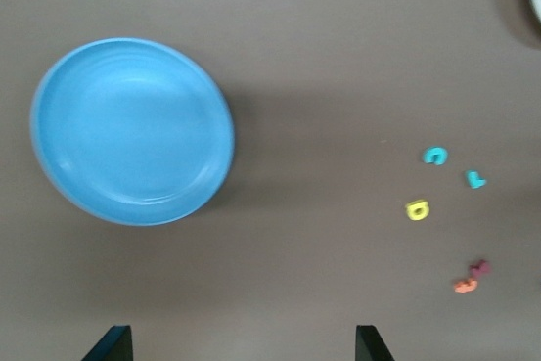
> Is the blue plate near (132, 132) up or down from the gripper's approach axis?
Up
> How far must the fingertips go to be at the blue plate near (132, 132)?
Approx. 30.1 cm
